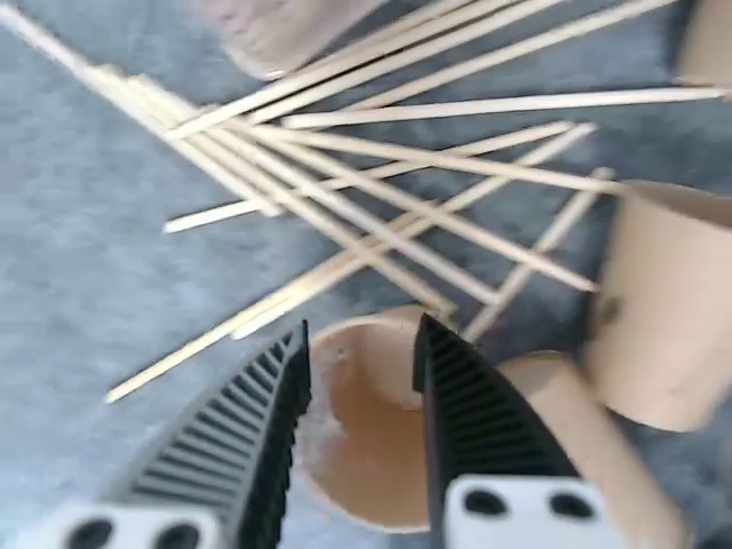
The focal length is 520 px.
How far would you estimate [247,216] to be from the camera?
0.247m

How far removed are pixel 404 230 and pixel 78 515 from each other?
18.7 cm

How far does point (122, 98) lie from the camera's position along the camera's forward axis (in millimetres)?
239

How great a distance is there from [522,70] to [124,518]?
0.730ft

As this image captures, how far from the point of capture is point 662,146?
0.752ft

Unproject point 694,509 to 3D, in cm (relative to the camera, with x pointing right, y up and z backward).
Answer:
(16.8, -11.8, -26.3)

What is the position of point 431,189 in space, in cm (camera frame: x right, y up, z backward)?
(3.0, 4.1, -23.8)

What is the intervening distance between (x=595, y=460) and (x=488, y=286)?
85mm

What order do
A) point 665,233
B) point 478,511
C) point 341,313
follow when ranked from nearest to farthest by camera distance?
point 478,511, point 665,233, point 341,313

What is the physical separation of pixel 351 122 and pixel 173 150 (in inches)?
3.37

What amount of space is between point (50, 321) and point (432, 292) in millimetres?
194

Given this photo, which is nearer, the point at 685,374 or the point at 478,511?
the point at 478,511

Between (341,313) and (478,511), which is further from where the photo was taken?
(341,313)

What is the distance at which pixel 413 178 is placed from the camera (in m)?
0.238

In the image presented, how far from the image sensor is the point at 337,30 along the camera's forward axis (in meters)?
0.224

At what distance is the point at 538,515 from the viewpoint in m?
0.072

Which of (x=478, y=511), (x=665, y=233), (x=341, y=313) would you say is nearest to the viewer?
(x=478, y=511)

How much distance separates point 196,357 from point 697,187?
249mm

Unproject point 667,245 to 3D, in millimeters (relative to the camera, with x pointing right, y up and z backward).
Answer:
(110, 12, -189)

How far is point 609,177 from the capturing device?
23.3cm

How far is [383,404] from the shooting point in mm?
238

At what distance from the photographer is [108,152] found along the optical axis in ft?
0.812

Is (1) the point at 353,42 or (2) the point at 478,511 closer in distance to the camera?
(2) the point at 478,511
